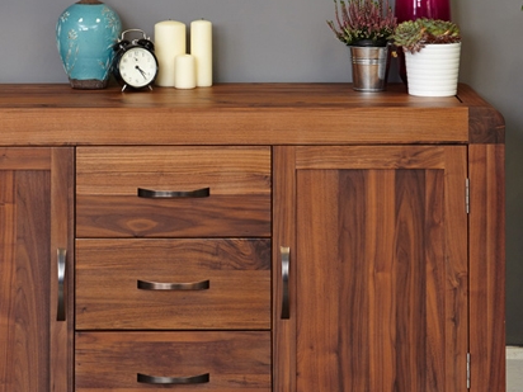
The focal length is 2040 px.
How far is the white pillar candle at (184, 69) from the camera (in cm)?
531.1
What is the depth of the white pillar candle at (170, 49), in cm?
534.8
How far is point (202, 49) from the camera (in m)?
5.37
